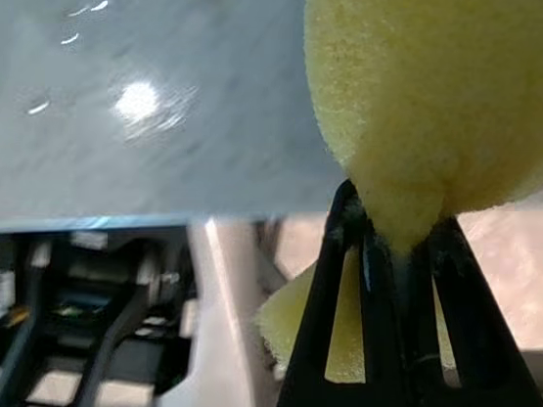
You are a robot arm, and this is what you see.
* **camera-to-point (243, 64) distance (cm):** 15.3
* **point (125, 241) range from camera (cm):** 96.4
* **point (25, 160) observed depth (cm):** 16.8
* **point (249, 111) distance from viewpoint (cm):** 15.7
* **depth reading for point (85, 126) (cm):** 16.3
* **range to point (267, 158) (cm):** 16.2
